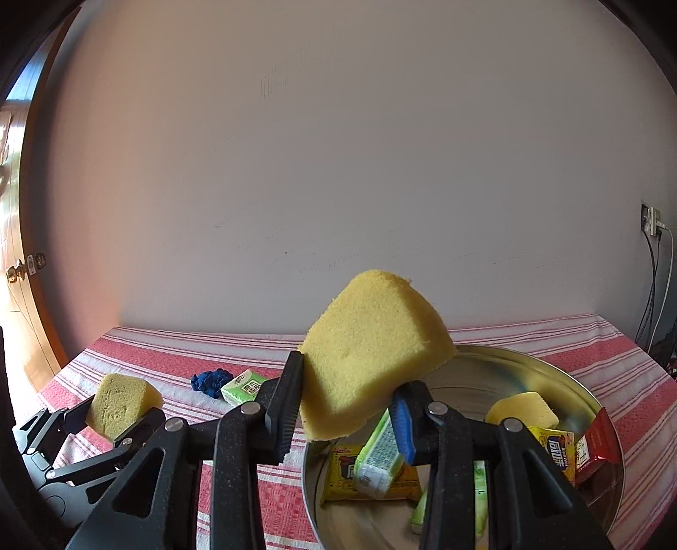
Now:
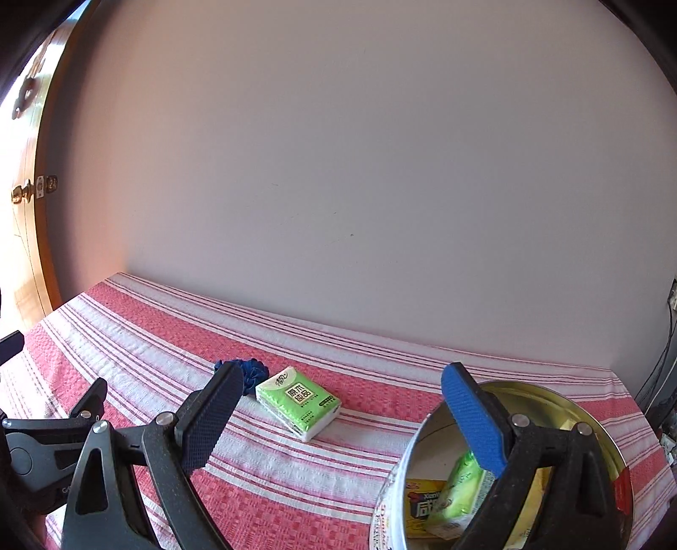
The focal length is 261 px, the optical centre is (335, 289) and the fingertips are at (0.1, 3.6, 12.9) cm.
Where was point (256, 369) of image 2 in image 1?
[221, 375]
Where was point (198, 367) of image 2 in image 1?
[182, 384]
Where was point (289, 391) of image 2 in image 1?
[244, 387]
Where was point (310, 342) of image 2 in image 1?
[271, 350]
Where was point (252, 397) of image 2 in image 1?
[220, 397]
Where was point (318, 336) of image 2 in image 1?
[279, 344]
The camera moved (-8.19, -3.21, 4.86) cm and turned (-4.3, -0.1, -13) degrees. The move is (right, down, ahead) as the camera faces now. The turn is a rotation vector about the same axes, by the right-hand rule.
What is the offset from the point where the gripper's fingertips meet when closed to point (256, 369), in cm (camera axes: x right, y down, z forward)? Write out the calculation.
In image 1: (221, 375)
Lens distortion: too large to triangulate
Depth ≈ 26.1 cm
Right of the camera ≈ -8.5 cm
Down from the camera ≈ 8.5 cm
Offset = (right, down, depth) − fingertips = (-8.5, 8.5, 26.1) − (0.1, 3.6, 12.9) = (-8.6, 4.9, 13.2) cm
Between the fingers? no
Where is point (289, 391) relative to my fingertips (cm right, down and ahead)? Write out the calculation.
In image 1: (244, 387)
Lens distortion: too large to triangulate
Depth ≈ 22.3 cm
Right of the camera ≈ -4.3 cm
Down from the camera ≈ 9.3 cm
Offset = (right, down, depth) − fingertips = (-4.3, 9.3, 22.3) − (0.1, 3.6, 12.9) = (-4.4, 5.7, 9.4) cm
Between the fingers? no
